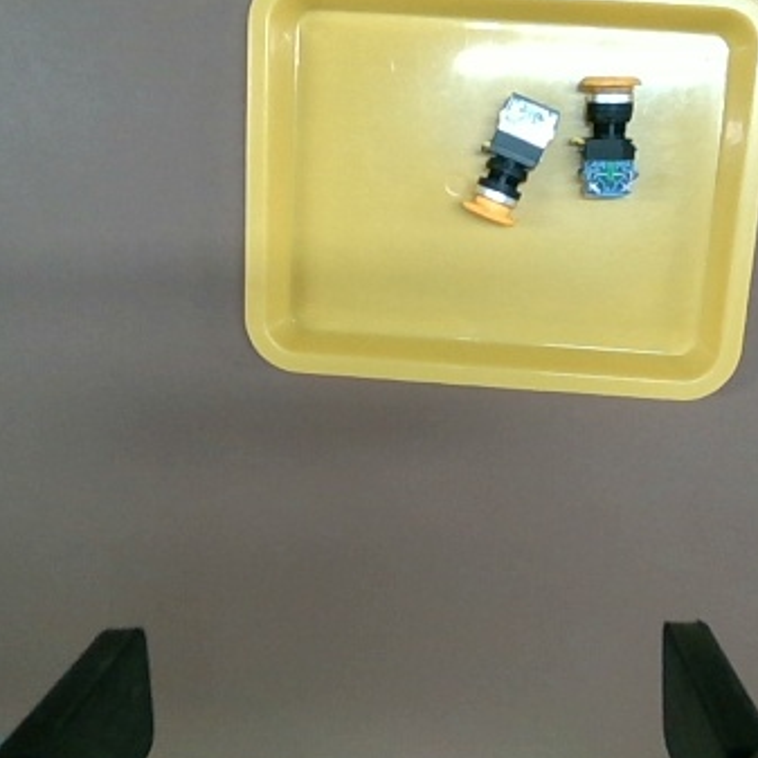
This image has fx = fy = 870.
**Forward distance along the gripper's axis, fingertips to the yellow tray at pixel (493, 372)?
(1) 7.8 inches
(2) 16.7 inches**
2

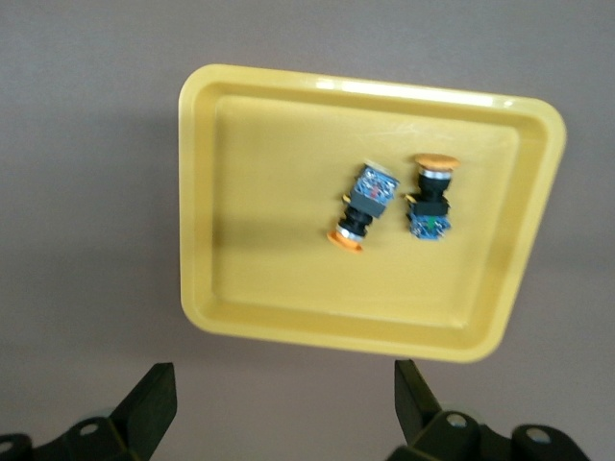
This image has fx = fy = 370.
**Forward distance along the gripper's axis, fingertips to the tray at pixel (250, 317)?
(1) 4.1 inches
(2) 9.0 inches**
2

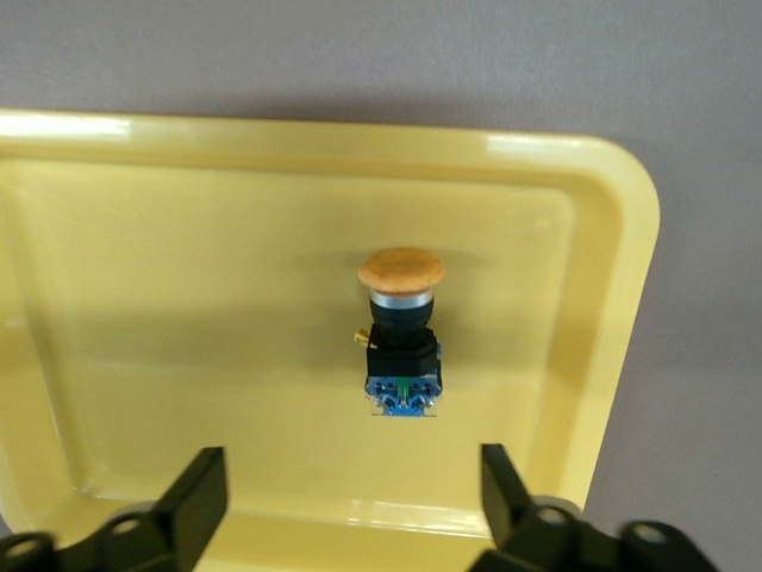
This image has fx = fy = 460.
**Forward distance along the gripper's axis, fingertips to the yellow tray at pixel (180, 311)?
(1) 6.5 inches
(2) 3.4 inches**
2

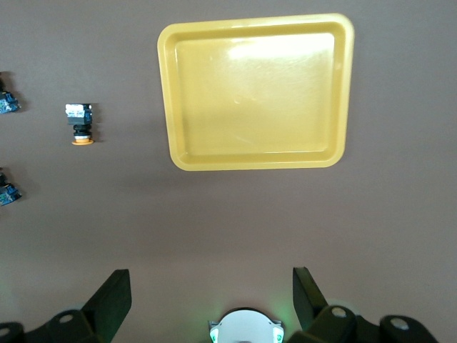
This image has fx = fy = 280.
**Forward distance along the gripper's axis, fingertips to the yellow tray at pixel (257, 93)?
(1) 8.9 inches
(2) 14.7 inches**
2

